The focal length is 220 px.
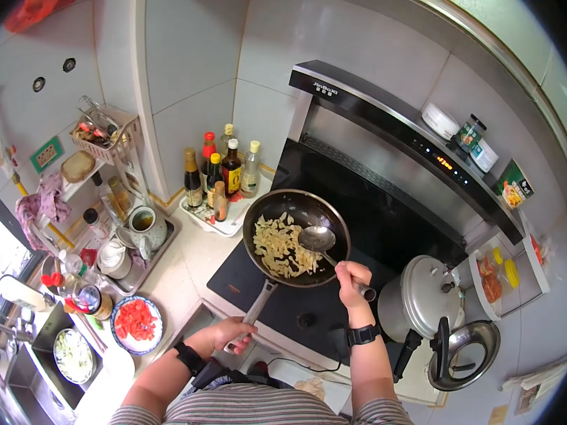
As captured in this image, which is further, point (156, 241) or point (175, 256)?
point (175, 256)

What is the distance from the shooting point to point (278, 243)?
0.689 m

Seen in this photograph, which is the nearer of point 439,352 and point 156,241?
point 439,352

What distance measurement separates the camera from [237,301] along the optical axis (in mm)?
618

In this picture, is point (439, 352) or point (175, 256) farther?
point (175, 256)

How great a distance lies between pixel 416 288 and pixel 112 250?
89.4cm

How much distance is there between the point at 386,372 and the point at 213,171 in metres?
0.726

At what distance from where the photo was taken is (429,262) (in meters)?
0.544

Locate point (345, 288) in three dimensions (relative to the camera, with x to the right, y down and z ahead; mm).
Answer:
(109, 131, 352)

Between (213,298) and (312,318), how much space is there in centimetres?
31.4

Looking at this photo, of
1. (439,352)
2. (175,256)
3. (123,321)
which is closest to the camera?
(439,352)

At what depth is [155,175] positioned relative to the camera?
0.616m

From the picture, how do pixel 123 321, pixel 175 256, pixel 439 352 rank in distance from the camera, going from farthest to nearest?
pixel 175 256 → pixel 123 321 → pixel 439 352

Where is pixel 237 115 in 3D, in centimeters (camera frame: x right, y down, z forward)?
(-18.4, -40.1, 81.5)

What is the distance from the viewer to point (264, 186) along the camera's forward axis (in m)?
0.907

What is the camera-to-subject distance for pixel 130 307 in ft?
1.599

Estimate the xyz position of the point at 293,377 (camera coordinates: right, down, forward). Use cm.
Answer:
(8.1, 104.9, 109.2)

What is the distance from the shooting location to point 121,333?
424 mm

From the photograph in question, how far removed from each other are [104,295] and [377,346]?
0.718m

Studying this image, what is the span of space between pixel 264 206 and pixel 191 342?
0.460 metres

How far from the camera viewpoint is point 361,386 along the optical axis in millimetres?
294

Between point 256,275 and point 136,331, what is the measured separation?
43.0 cm

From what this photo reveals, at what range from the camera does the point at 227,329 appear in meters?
0.374
